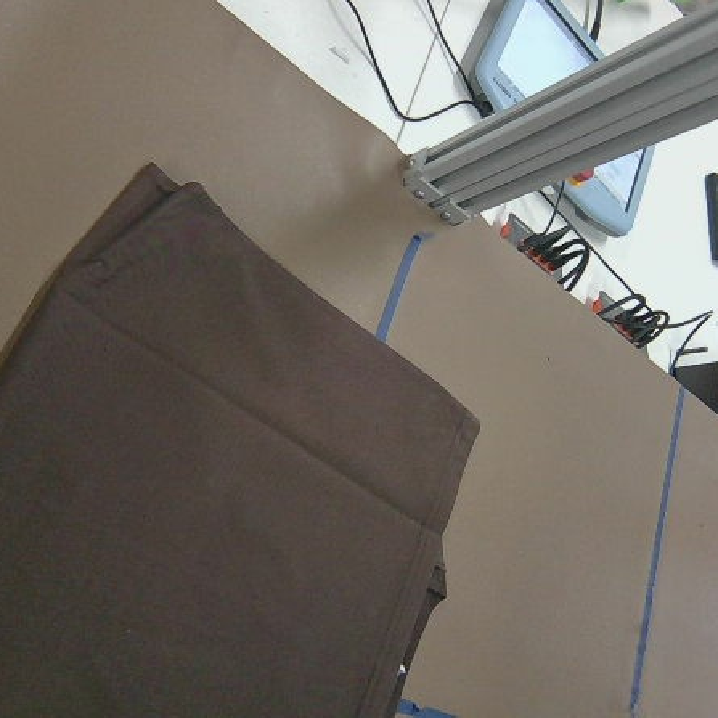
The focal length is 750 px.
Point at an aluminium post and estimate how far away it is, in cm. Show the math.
Pixel: (630, 92)
Edges: (637, 42), (674, 135)
Span in the image = √((674 − 637)² + (135 − 42)²) = 100 px
Physical span ≈ 6.3 cm
Distance from the camera = focal length × physical span / span in the image = 750 × 6.3 / 100 = 47.2 cm
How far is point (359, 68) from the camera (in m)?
0.76
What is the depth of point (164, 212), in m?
0.49
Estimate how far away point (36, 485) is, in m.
0.41
